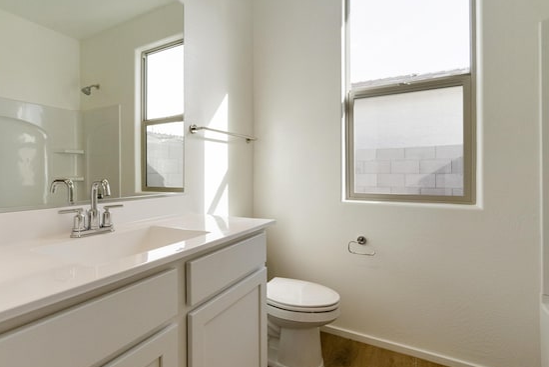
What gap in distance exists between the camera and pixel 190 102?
1643 mm

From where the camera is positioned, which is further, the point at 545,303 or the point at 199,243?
the point at 545,303

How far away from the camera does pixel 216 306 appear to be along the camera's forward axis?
96 cm

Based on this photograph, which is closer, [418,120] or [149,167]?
[149,167]

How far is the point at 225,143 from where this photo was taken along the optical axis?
1.97 m

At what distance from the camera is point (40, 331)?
0.49m

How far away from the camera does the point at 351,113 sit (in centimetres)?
204

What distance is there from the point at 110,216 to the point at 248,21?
1827mm

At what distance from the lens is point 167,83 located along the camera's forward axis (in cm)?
150

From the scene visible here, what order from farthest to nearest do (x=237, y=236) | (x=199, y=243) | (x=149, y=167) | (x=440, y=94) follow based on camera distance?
(x=440, y=94)
(x=149, y=167)
(x=237, y=236)
(x=199, y=243)

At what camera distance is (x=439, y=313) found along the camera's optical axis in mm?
1723

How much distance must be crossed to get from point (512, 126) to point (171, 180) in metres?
1.82

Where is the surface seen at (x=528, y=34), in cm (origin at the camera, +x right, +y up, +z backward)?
(128, 75, -153)

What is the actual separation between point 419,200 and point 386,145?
41 cm

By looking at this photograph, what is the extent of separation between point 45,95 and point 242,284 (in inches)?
40.1

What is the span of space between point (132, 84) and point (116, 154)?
345 mm

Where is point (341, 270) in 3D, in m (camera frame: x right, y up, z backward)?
(0.45, -0.59, -1.97)

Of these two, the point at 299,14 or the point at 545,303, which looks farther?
the point at 299,14

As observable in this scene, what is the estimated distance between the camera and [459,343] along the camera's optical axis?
168cm

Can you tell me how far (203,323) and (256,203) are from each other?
1.40m

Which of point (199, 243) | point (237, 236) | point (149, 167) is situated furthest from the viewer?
point (149, 167)

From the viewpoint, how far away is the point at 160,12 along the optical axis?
1458mm

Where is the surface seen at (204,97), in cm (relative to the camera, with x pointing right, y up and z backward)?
(-44, 53, -176)
